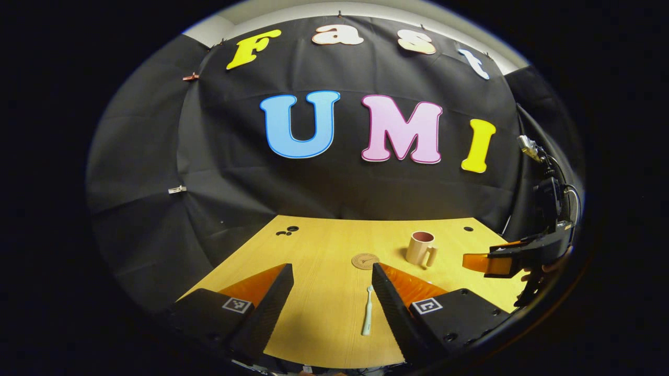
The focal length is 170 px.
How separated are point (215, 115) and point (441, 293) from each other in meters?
0.98

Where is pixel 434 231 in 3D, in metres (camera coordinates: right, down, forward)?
(0.440, 0.195, 0.623)

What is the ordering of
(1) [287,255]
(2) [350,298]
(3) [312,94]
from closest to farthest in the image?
(2) [350,298]
(1) [287,255]
(3) [312,94]

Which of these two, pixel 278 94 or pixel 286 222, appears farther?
pixel 286 222

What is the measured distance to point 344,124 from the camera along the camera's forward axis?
609 millimetres

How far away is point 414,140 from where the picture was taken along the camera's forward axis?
0.61 meters

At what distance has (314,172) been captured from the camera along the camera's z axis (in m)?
0.69

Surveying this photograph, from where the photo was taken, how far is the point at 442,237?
1.855ft

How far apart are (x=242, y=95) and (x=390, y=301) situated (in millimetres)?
888

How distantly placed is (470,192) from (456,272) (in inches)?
21.39

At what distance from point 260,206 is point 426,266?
0.76 metres

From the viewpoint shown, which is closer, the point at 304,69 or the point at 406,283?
the point at 406,283

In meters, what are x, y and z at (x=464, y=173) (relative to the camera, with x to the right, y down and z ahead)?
(0.644, -0.105, 0.634)

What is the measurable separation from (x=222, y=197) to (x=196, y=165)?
0.23 meters

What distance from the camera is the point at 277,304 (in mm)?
87

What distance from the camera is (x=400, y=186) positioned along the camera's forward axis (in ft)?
2.26

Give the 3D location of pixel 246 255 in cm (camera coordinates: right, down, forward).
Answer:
(-29.1, 24.1, 47.1)

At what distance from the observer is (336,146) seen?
64.4 cm

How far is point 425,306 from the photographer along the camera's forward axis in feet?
0.20

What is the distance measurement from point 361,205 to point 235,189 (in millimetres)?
600

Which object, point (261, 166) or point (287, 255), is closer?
point (287, 255)

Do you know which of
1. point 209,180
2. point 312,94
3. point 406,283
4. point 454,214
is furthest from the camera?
point 454,214

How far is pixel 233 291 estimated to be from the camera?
8.2 centimetres
